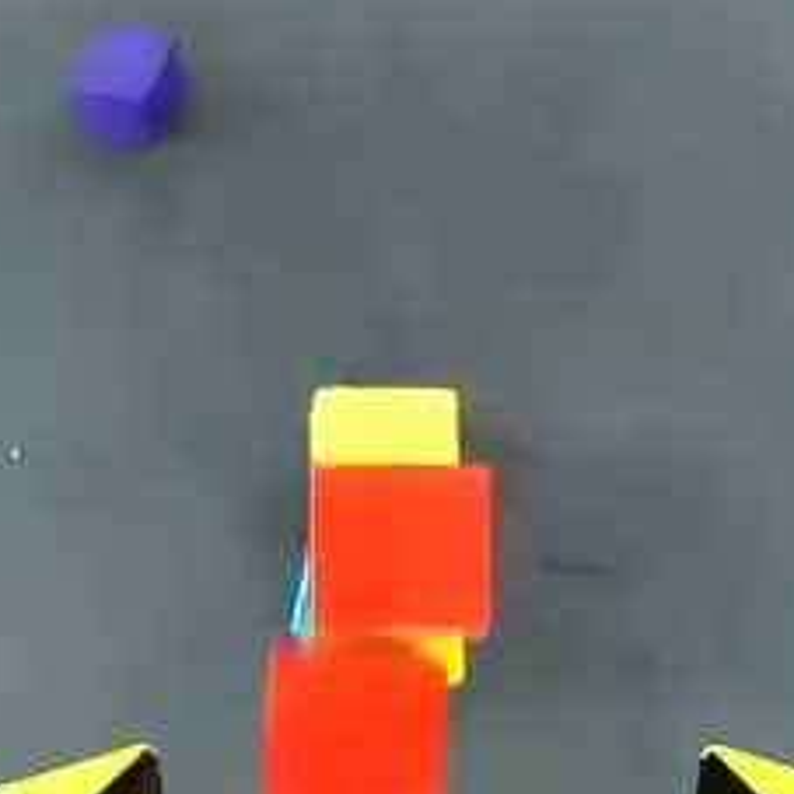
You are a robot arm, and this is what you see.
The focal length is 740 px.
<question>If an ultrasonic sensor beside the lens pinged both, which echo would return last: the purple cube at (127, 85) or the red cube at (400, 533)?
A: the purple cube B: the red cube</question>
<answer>A: the purple cube</answer>
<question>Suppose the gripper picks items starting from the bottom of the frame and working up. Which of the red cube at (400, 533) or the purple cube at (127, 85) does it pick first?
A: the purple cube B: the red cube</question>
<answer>B: the red cube</answer>
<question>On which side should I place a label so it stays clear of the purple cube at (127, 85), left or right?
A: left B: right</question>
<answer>B: right</answer>
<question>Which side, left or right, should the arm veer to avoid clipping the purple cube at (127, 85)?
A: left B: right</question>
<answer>B: right</answer>
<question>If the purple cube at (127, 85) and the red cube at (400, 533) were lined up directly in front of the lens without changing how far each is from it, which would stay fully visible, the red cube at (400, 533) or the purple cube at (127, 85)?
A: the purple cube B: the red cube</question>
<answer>B: the red cube</answer>
